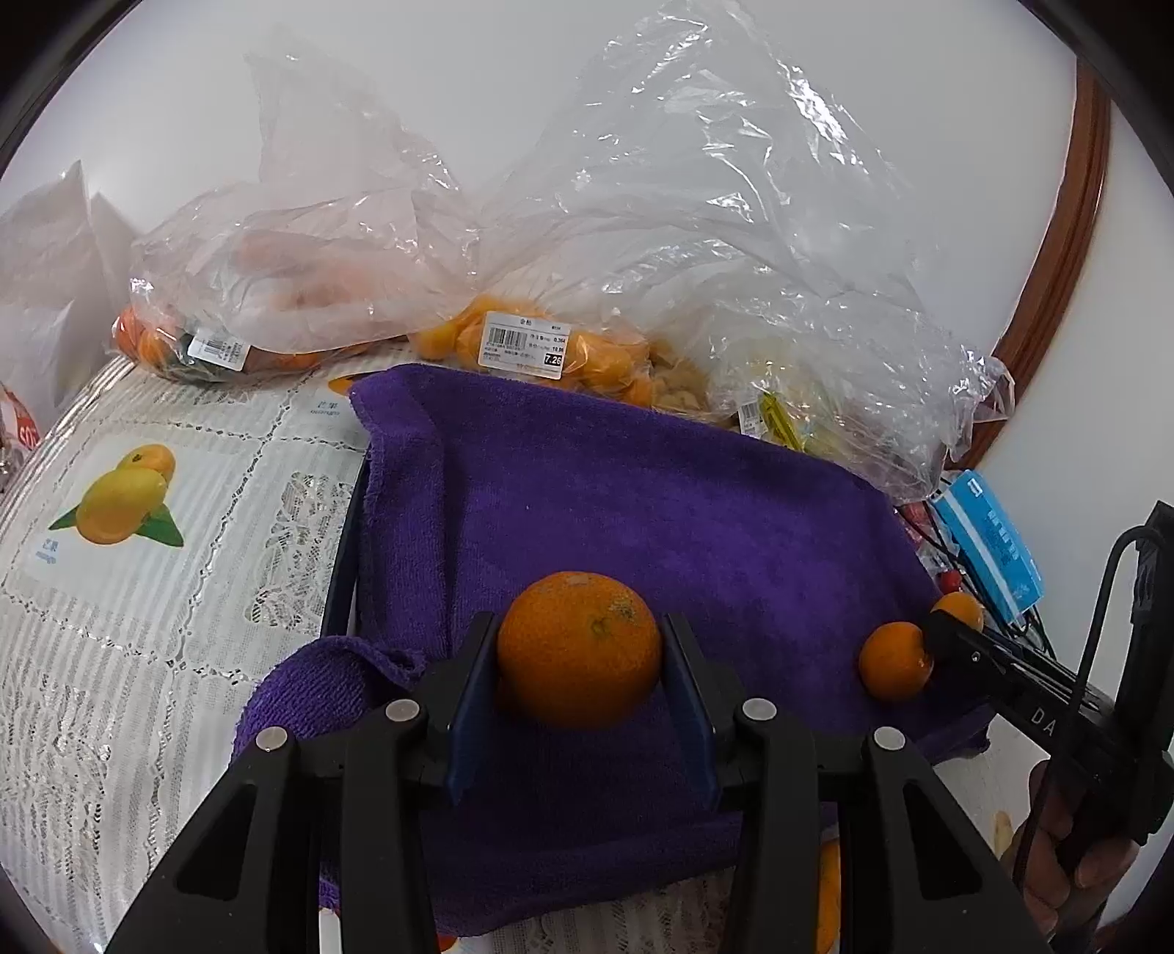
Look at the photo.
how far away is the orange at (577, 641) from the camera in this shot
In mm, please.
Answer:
94 mm
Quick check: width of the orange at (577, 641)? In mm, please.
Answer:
38 mm
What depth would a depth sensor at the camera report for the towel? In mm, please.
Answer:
208 mm
